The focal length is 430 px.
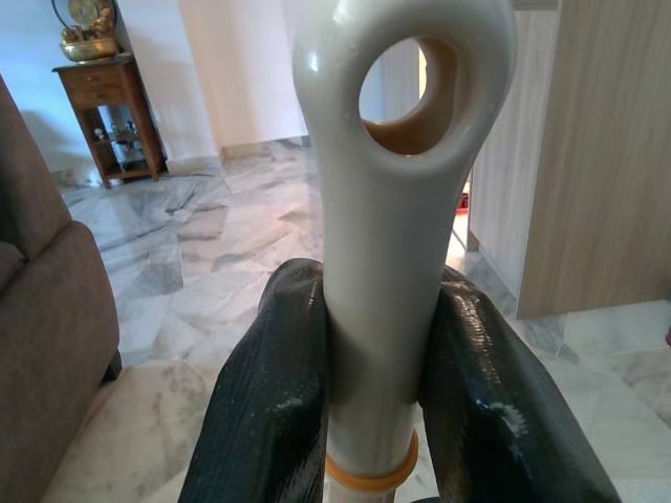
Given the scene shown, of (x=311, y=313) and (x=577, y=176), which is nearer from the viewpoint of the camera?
(x=311, y=313)

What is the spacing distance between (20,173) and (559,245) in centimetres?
121.7

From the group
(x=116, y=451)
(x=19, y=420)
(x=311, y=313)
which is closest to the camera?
(x=311, y=313)

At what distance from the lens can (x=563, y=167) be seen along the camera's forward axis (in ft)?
3.16

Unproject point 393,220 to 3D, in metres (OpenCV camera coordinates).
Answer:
(0.008, -0.004, 0.060)

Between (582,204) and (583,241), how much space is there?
110mm

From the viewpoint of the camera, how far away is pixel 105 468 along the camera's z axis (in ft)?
3.04

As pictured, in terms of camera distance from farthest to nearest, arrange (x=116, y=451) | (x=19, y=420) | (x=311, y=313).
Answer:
(x=116, y=451) → (x=19, y=420) → (x=311, y=313)

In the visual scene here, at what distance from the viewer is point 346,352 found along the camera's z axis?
0.246 feet

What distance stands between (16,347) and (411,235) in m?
0.95

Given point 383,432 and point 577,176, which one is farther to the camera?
point 577,176

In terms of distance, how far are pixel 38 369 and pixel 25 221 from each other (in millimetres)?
289

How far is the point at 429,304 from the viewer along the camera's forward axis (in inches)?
2.79

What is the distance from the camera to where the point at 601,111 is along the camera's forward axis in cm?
90.7

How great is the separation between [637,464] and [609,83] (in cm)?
76.1

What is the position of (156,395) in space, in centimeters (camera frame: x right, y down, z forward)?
(-47.2, 37.8, 110.1)

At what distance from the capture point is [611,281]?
1.15 m

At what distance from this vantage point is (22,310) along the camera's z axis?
793mm

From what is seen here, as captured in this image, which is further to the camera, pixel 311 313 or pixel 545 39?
pixel 545 39

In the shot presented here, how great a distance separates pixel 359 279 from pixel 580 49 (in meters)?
1.00

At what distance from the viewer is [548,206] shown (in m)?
1.01

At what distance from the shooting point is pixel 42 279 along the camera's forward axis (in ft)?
2.76

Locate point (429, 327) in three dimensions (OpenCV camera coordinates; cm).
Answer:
(1.6, 1.4, 7.5)
